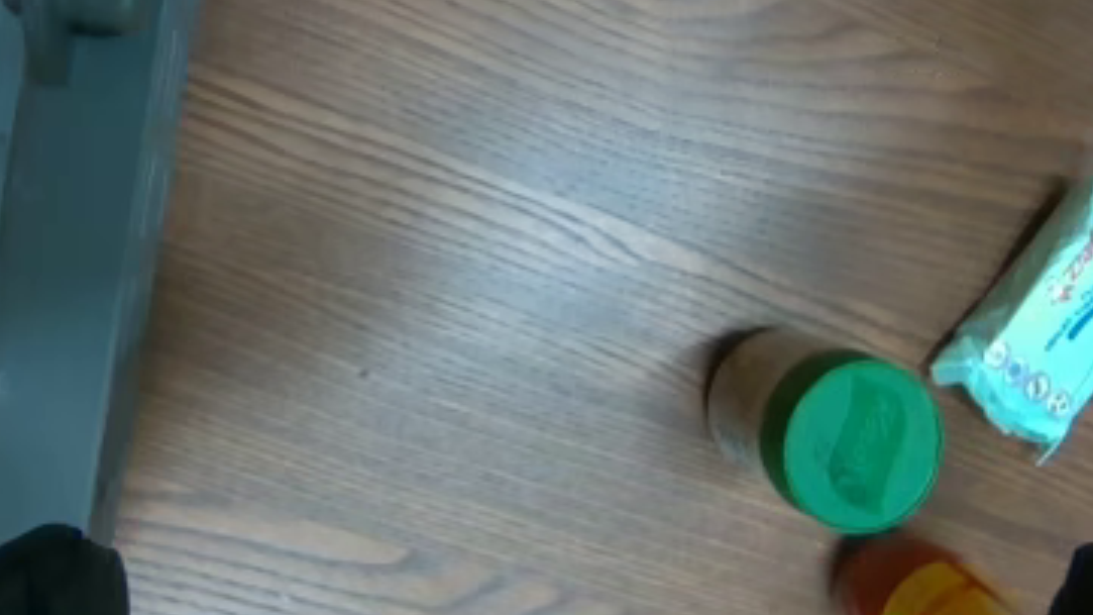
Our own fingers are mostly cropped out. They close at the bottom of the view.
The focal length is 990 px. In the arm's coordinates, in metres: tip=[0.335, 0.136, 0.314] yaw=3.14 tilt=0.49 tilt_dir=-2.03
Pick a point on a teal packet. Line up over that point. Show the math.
Teal packet: at (1043, 340)
Going straight down, the gripper lands at: (397, 301)
Offset right in the image ≈ 0.284 m
Offset up in the image ≈ -0.019 m
Image right, in the arm's axes = (cos(yaw), sin(yaw)) = (cos(3.14), sin(3.14)) = (-1.000, 0.002)
Image up, in the arm's axes = (-sin(yaw), cos(yaw)) = (-0.002, -1.000)
Move = offset right * image right + offset up * image up = 0.284 * (-1.000, 0.002) + (-0.019) * (-0.002, -1.000) = (-0.284, 0.020) m
New position = tip + move = (0.335, 0.136) + (-0.284, 0.020) = (0.051, 0.156) m
Distance to move = sqrt((-0.284)^2 + 0.020^2) = 0.285 m
Lined up before moving (within 0.02 m)? 0.285 >= 0.02, so no
